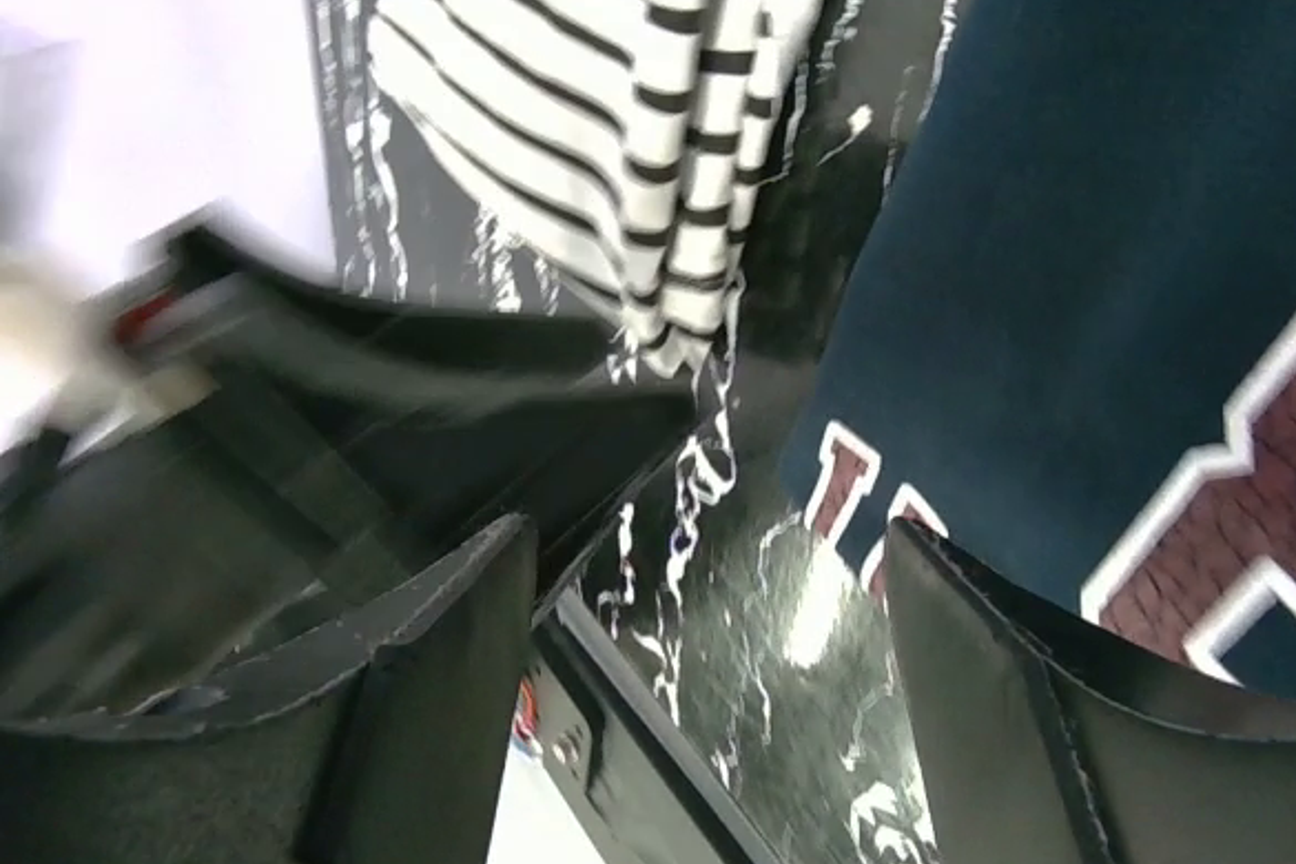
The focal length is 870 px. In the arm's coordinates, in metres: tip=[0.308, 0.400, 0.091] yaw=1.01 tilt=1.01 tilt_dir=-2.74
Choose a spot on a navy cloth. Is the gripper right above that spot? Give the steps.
Navy cloth: pixel (1175, 116)
Spot straight below the gripper: (904, 463)
Gap right in the picture ~ 0.045 m
Gap up in the picture ~ 0.068 m
Picture right, in the arm's axes = (cos(yaw), sin(yaw)) = (cos(1.01), sin(1.01)) = (0.532, 0.847)
Picture up, in the arm's axes = (-sin(yaw), cos(yaw)) = (-0.847, 0.532)
Move = gap right * picture right + gap up * picture up = 0.045 * (0.532, 0.847) + 0.068 * (-0.847, 0.532) = (-0.034, 0.074) m
Target = tip + move = (0.308, 0.400) + (-0.034, 0.074) = (0.274, 0.474) m
Length of the move = sqrt((-0.034)**2 + 0.074**2) = 0.081 m
Lined up (within 0.02 m)? 0.081 >= 0.02, so no
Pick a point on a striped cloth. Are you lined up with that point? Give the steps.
Striped cloth: pixel (588, 43)
Spot straight below the gripper: (904, 463)
Gap right in the picture ~ -0.113 m
Gap up in the picture ~ 0.084 m
Picture right, in the arm's axes = (cos(yaw), sin(yaw)) = (cos(1.01), sin(1.01)) = (0.532, 0.847)
Picture up, in the arm's axes = (-sin(yaw), cos(yaw)) = (-0.847, 0.532)
Move = gap right * picture right + gap up * picture up = -0.113 * (0.532, 0.847) + 0.084 * (-0.847, 0.532) = (-0.131, -0.051) m
Target = tip + move = (0.308, 0.400) + (-0.131, -0.051) = (0.177, 0.349) m
Length of the move = sqrt((-0.131)**2 + (-0.051)**2) = 0.141 m
Lined up (within 0.02 m)? 0.141 >= 0.02, so no
